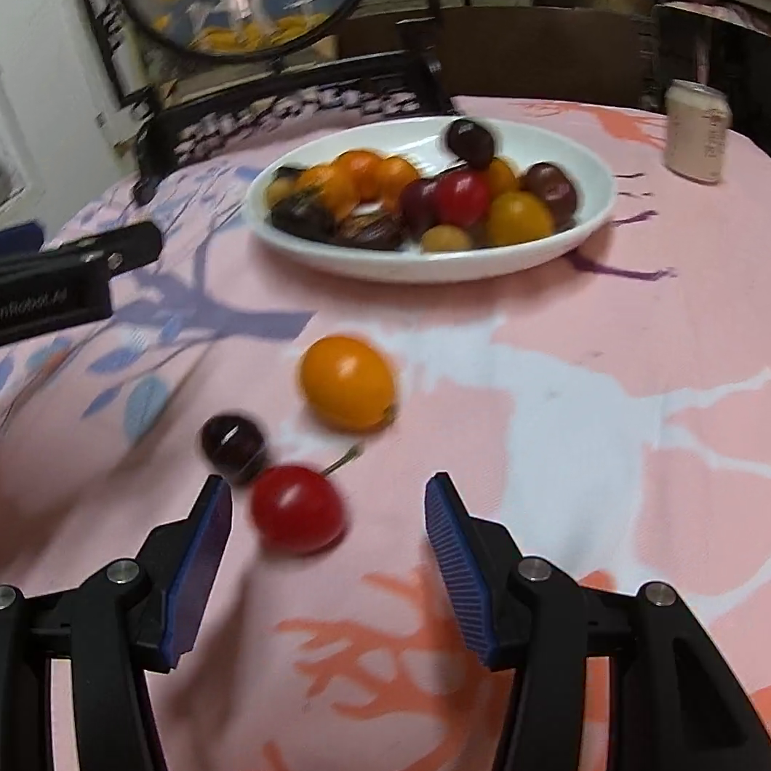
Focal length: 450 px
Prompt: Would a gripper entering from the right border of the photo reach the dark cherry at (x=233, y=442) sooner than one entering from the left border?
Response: no

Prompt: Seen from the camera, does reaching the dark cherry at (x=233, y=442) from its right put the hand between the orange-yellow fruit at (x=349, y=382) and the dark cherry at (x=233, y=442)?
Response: yes

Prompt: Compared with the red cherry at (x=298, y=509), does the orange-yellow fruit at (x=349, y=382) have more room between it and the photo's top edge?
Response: no

